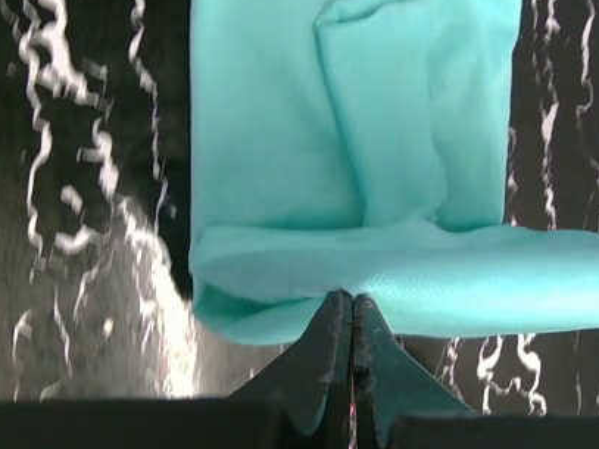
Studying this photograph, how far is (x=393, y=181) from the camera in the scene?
1.104 ft

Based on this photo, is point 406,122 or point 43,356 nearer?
point 43,356

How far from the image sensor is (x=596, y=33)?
409 mm

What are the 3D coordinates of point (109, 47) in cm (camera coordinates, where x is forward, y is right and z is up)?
(28.7, -9.0, 8.5)

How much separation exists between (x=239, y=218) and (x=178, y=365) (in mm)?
88

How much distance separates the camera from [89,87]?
28.6 cm

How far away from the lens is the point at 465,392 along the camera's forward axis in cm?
41.0

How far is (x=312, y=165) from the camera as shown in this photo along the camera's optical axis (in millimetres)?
328

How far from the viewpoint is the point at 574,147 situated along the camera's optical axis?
0.42 m

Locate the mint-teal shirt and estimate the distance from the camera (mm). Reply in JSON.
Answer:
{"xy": [331, 94], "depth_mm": 324}

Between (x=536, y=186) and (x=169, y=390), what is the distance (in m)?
0.29

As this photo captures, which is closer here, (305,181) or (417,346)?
(305,181)

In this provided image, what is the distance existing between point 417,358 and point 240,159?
185 millimetres

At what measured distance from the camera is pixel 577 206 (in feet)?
1.40

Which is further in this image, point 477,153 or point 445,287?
point 477,153

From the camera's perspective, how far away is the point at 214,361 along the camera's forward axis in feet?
1.08

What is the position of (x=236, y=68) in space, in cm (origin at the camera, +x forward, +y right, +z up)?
(30.5, -3.2, 8.1)

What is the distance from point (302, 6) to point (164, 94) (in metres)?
0.09
